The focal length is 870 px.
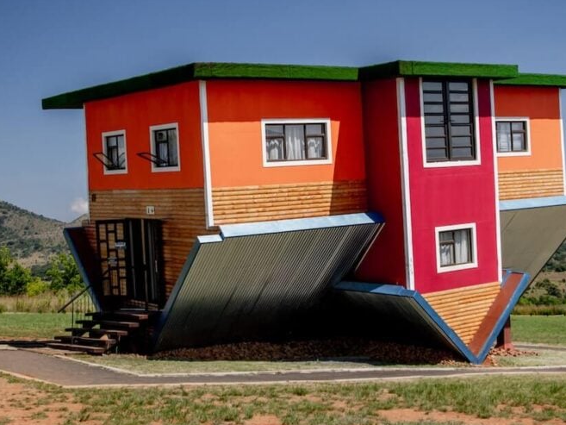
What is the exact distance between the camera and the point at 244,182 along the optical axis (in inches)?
755

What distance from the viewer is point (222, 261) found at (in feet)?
62.3

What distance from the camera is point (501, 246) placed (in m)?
25.1

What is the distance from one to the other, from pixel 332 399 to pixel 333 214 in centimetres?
712

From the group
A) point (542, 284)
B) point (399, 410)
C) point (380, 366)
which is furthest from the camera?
point (542, 284)

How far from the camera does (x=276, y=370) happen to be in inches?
702

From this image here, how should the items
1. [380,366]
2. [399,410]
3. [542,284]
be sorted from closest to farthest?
[399,410]
[380,366]
[542,284]

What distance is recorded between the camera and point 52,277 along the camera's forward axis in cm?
5342

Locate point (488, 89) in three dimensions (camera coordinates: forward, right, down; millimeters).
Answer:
(21927, 5229, -3129)

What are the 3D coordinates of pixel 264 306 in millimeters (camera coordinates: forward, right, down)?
(21079, -432, 2256)

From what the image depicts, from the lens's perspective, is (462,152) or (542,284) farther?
(542,284)

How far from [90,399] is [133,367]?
3825 millimetres

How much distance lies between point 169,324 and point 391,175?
6244 millimetres

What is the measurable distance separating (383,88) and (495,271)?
5.85m

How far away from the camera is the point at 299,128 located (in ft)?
66.1

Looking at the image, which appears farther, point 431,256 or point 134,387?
point 431,256

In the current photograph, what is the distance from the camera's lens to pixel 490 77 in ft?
71.1

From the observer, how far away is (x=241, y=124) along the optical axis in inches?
754

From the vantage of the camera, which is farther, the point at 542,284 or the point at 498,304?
the point at 542,284

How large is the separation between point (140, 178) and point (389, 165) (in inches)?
237

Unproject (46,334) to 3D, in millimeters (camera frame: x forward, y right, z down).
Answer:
(24133, -6430, 3330)

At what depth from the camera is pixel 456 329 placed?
70.8 ft

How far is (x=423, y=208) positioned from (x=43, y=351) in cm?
934
